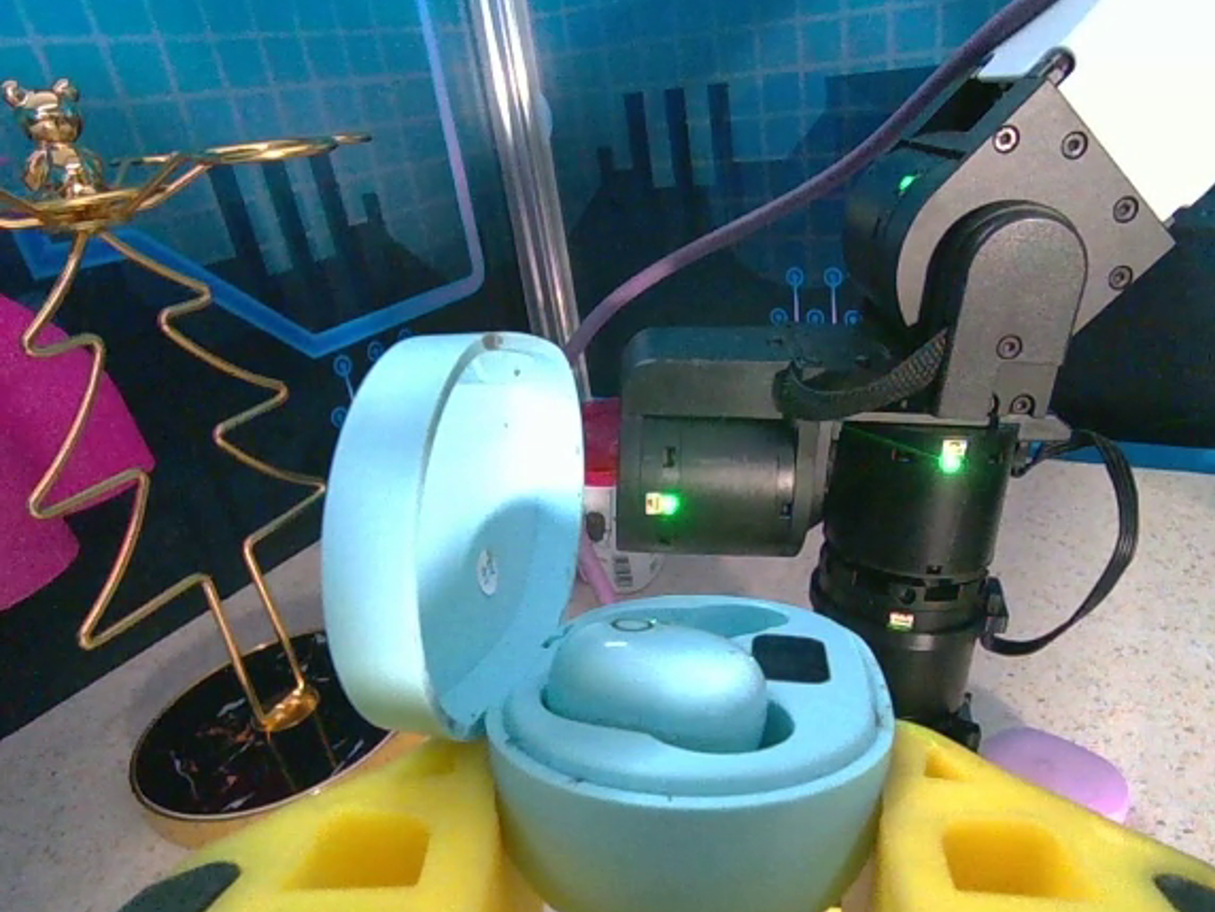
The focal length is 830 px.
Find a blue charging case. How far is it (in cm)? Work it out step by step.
Pixel: (691, 747)
Opposite edges: (344, 426), (838, 899)
Apparent size = √((838 − 344)² + (899 − 426)²) = 684 px
True size ≈ 6.3 cm
Distance = focal length × true size / apparent size = 830 × 6.3 / 684 = 7.6 cm
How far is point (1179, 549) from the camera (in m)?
0.529
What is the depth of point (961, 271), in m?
0.205
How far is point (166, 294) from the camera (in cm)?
55.3
